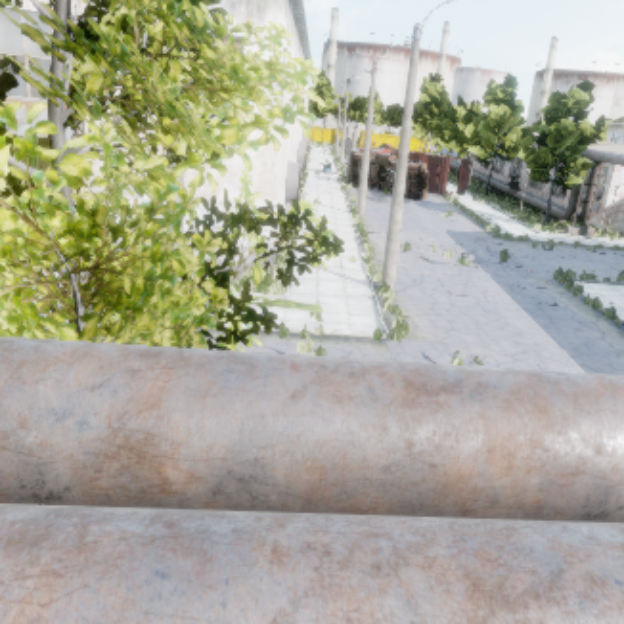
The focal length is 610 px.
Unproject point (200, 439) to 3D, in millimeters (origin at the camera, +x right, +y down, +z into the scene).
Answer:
(-345, 408, 1978)

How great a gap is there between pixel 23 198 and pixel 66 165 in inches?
47.5

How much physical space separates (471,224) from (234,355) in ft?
128

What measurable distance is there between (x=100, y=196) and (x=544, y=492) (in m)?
3.86

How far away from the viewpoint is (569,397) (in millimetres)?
2083

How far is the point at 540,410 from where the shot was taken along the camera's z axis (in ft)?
6.70

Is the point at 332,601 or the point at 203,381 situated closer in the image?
the point at 332,601

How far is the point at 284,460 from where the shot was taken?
77.9 inches

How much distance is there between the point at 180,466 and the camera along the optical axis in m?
1.98

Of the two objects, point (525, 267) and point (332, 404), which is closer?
point (332, 404)

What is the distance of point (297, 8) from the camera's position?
26.9 meters

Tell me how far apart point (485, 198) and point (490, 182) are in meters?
6.17

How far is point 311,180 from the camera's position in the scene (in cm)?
5384

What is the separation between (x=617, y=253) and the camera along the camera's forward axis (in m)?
33.7

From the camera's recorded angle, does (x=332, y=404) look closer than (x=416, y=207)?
Yes

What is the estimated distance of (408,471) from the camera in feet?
6.51

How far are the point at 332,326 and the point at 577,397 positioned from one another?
54.5 ft

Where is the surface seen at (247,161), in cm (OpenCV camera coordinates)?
(-54, -134, 570)

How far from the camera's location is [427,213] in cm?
4213

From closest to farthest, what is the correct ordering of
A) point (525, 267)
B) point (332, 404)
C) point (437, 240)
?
point (332, 404) < point (525, 267) < point (437, 240)

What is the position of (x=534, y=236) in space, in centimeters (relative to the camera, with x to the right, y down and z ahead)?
(1398, -467, 3705)

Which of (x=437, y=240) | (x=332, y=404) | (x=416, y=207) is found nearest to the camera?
(x=332, y=404)

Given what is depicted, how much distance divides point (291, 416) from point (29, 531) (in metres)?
0.89
